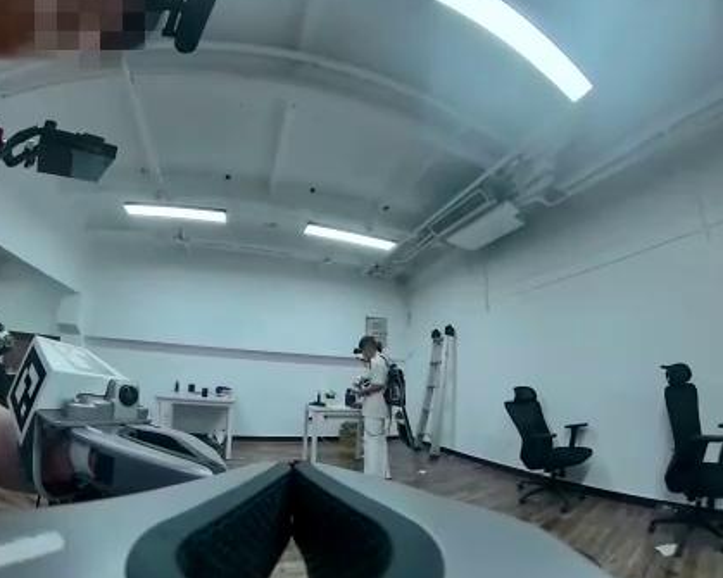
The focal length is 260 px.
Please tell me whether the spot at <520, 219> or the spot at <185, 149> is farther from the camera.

spot at <520, 219>

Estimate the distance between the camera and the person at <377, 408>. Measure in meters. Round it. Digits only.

2.4

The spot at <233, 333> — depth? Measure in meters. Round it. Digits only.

3.6

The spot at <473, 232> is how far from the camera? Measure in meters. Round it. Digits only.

3.3

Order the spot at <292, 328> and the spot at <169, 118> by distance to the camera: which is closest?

spot at <169, 118>

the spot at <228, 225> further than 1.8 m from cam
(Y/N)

Y.

